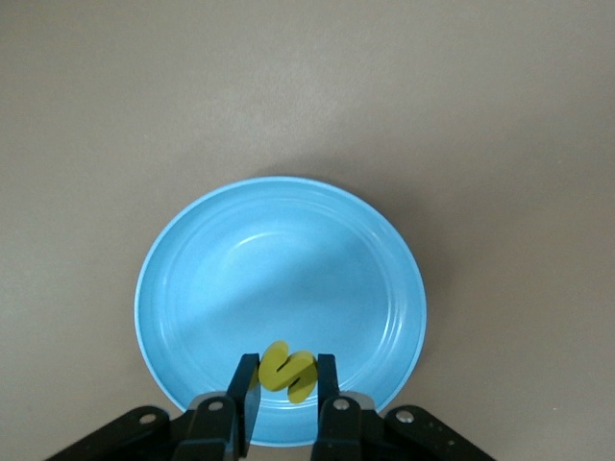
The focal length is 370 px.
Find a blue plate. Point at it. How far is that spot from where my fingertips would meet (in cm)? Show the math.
Where the fingertips would meet: at (287, 375), depth ~ 16.4 cm
Blue plate: at (270, 259), depth ~ 26.0 cm
Forward = object depth - fingertip depth = 26.0 - 16.4 = 9.6 cm
Right of the fingertips ~ -1.8 cm
Down from the fingertips ~ -4.5 cm
Total distance = sqrt(forward**2 + right**2 + down**2) = sqrt(9.6**2 + (-1.8)**2 + (-4.5)**2) = 10.8 cm
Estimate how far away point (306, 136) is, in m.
0.248
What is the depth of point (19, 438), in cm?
29.3
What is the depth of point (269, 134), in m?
0.247
